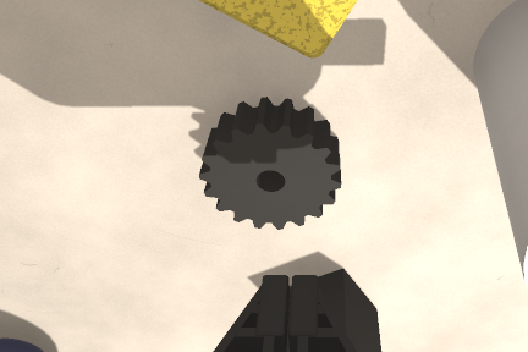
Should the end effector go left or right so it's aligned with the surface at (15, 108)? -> left
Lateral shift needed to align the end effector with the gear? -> 0.8 centimetres to the left
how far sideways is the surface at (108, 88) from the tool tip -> 6.6 centimetres to the left
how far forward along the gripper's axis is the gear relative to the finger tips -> 4.1 centimetres
